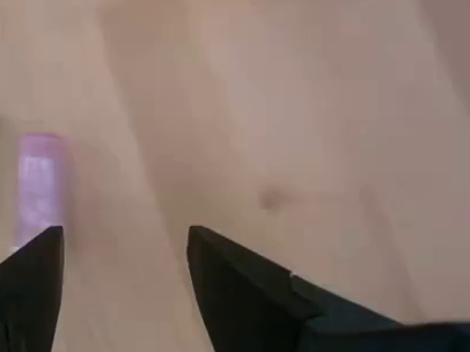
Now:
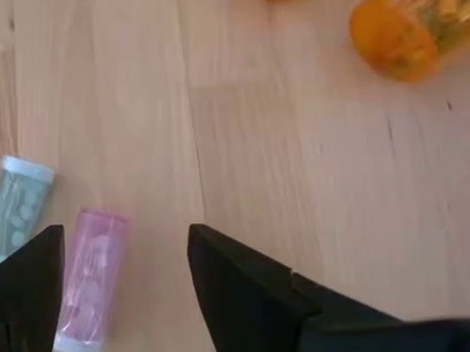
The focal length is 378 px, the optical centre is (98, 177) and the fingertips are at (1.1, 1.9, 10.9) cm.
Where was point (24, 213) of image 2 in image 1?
out of view
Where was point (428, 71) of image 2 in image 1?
out of view
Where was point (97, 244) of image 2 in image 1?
[41, 165]
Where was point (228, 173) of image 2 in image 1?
[142, 85]
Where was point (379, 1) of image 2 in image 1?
out of view
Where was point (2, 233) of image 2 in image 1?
out of view
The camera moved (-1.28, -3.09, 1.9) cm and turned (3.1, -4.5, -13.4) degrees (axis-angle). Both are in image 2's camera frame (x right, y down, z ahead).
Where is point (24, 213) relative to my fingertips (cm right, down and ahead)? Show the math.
Same point in image 1: out of view, so can't triangulate
Estimated depth ≈ 17.7 cm
Right of the camera = (x - centre x) × depth / focal length = (24 - 98) × 17.7 / 378 = -3.5 cm
Down from the camera = (y - centre y) × depth / focal length = (213 - 177) × 17.7 / 378 = 1.7 cm
Offset = (right, down, depth) - fingertips = (-3.5, 1.7, 17.7) - (1.1, 1.9, 10.9) = (-4.6, -0.2, 6.8) cm
Would closing now pinch that exact spot? no
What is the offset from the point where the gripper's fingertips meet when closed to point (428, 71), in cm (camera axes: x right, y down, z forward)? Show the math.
Same point in image 1: out of view, so can't triangulate
Estimated depth ≈ 15.5 cm
Right of the camera ≈ 13.7 cm
Down from the camera ≈ -4.4 cm
Offset = (right, down, depth) - fingertips = (13.7, -4.4, 15.5) - (1.1, 1.9, 10.9) = (12.6, -6.3, 4.6) cm
Would closing now pinch that exact spot? no
